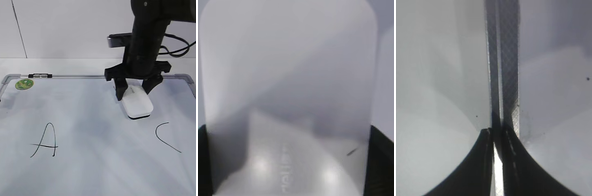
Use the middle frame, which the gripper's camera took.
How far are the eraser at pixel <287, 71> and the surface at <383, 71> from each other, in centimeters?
11.2 centimeters

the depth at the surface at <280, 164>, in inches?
4.1 inches

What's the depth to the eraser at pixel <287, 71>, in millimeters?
95 millimeters

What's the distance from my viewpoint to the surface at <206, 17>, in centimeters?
9.0 centimeters

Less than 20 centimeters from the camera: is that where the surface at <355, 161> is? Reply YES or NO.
YES

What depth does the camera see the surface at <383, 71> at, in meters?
0.187 meters

